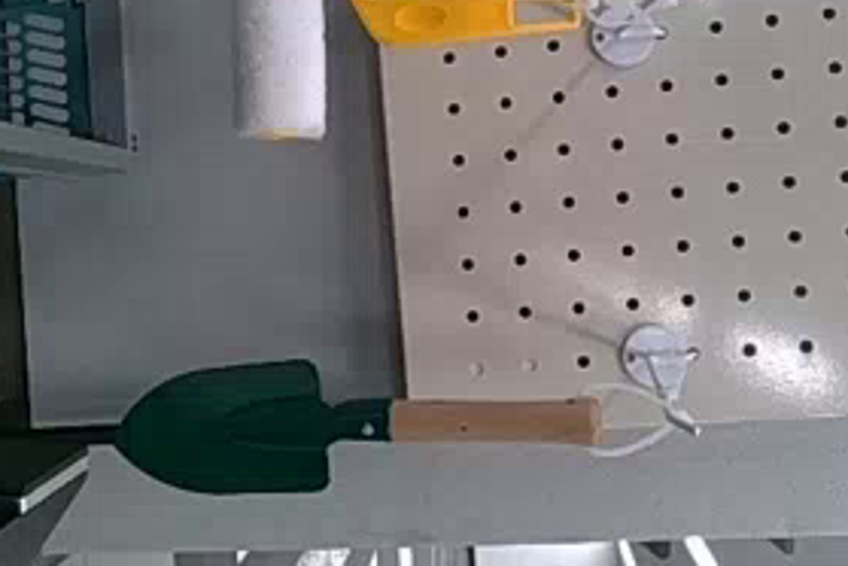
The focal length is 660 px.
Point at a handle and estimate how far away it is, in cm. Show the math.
Pixel: (539, 421)
Edge pixels: (390, 422), (600, 422)
Size in pixels = 600 - 390 = 210 px
Physical size ≈ 8.7 cm
Distance from the camera = focal length × physical size / size in pixels = 660 × 8.7 / 210 = 27.3 cm
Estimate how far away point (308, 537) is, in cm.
40.4
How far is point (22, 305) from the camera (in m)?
0.43
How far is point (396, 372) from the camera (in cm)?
39.7
